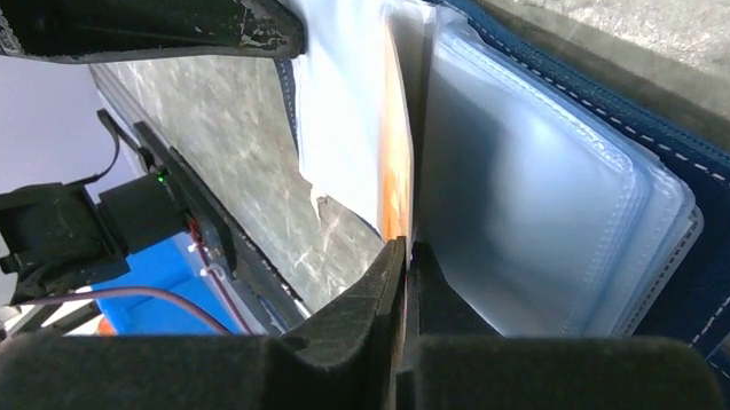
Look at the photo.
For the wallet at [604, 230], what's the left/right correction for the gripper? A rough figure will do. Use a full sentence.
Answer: Relative to the jaws, the side-to-side position of the wallet at [604, 230] is 4 centimetres right.
